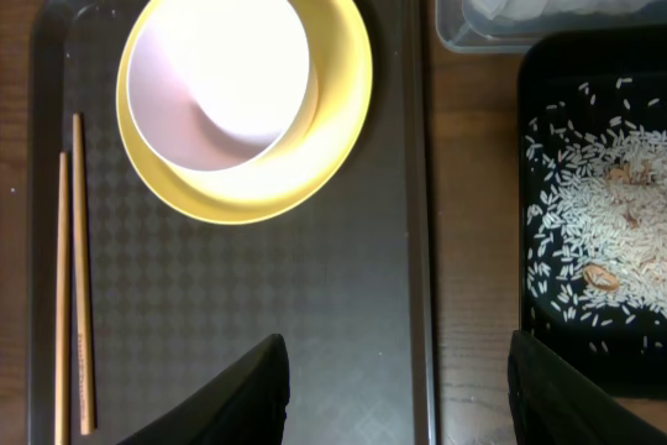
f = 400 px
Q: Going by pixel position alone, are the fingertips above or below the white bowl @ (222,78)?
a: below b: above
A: a
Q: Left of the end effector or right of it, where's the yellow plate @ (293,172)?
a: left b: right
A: a
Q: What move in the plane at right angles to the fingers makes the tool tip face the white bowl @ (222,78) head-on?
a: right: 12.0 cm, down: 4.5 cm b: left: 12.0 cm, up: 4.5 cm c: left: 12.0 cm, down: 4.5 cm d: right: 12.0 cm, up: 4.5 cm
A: b
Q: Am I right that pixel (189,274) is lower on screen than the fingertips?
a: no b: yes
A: a
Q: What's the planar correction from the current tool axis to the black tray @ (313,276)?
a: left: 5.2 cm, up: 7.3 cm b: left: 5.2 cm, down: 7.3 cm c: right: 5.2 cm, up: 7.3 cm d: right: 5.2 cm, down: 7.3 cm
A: b
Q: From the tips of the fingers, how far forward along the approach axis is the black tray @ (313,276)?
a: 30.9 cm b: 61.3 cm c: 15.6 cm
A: c
